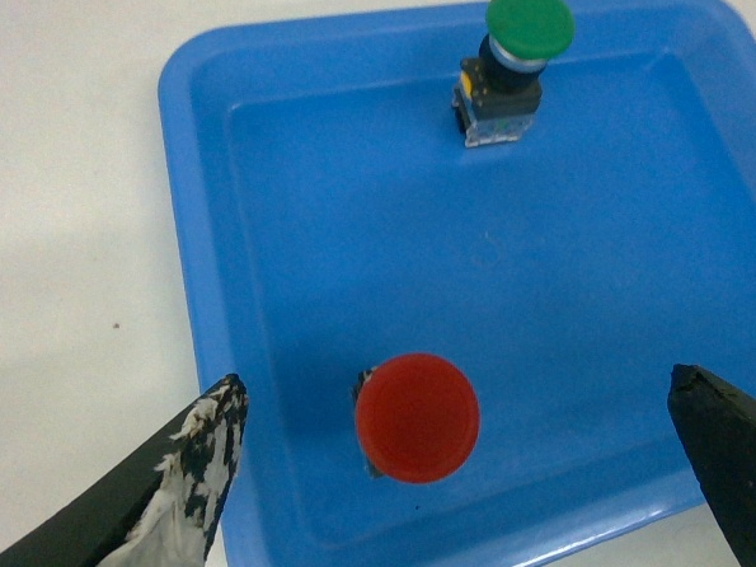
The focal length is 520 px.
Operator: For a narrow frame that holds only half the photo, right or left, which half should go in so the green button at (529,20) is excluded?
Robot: left
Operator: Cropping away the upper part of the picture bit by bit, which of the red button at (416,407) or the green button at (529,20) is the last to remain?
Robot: the red button
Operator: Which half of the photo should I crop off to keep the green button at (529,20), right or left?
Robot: left
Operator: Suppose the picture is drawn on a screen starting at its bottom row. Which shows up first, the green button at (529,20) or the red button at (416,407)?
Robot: the red button
